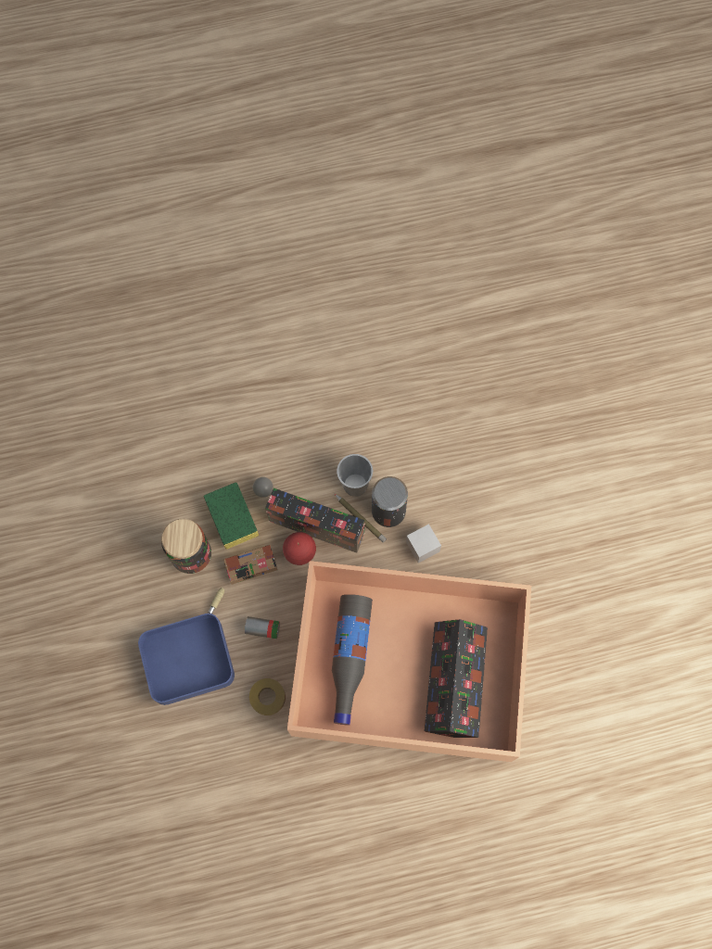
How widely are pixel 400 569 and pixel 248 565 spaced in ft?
0.94

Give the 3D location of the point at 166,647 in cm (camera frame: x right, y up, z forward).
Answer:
(-35.4, -32.2, 209.7)

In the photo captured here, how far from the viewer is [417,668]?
2081 mm

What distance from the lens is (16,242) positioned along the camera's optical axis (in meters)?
2.37

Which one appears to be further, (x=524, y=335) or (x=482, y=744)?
(x=524, y=335)

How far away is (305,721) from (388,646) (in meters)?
0.21

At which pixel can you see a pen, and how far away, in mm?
[360,516], 2166 mm

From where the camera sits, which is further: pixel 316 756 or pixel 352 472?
pixel 352 472

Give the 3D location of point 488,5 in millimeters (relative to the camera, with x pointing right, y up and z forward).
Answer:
(300, 1067, 2555)

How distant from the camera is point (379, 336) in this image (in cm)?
229.7

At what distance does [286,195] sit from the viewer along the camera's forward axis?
2.40 metres

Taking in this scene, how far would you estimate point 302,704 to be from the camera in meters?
2.06

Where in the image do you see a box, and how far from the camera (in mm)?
[250,564], 2124 mm

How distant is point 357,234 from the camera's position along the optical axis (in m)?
2.37

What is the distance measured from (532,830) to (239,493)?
81.6 cm

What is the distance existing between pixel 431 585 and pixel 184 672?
48.4 centimetres

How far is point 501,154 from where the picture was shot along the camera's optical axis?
7.975 feet

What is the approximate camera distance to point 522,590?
2021mm

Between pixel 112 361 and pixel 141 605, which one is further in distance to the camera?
pixel 112 361
